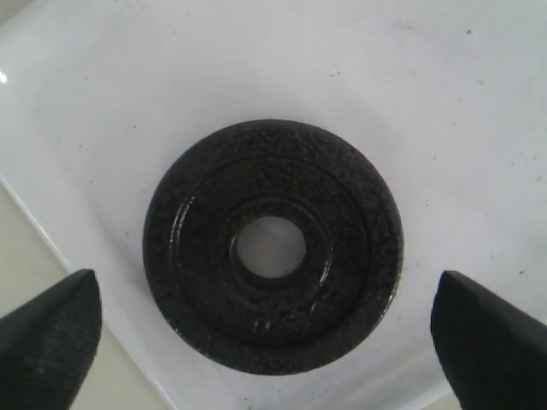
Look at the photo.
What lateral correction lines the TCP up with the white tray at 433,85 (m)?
right 0.06 meters

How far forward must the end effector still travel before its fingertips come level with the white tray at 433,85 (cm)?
5 centimeters

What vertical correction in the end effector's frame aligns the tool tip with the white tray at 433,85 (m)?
up 0.05 meters

